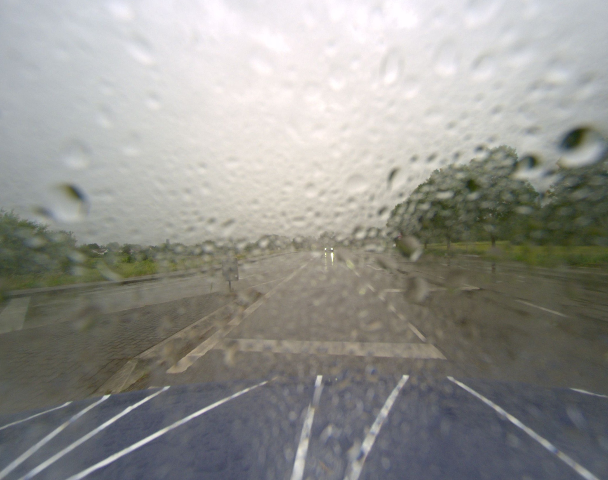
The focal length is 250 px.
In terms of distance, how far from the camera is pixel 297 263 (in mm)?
23894

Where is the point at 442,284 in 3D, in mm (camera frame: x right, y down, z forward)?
(5205, 1682, 9091)

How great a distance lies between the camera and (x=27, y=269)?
19.3 meters

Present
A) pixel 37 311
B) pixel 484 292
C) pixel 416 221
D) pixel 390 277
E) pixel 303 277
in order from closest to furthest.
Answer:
pixel 484 292, pixel 37 311, pixel 390 277, pixel 303 277, pixel 416 221

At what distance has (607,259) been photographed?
13.0 metres

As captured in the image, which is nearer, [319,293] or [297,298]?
[297,298]

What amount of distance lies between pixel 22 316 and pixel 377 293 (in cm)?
1082

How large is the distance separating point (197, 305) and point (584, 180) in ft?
80.7

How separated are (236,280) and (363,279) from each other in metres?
5.75

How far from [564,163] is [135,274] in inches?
1239

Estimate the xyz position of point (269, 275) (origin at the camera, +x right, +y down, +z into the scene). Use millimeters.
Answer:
(-1903, 2104, 14807)

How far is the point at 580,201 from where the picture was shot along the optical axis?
1779cm

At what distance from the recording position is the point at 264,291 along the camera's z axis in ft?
31.7

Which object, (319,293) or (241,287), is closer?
(319,293)

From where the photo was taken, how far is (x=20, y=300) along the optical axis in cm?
1175

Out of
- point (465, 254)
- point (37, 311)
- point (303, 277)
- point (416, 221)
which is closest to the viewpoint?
point (37, 311)

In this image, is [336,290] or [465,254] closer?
[336,290]

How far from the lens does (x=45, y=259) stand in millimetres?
20080

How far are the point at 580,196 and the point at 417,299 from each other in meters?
20.4

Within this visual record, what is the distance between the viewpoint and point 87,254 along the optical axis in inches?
1717

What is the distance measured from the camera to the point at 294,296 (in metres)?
8.45

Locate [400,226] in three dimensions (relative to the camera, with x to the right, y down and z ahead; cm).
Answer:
(2035, -279, 5206)

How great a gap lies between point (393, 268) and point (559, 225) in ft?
192
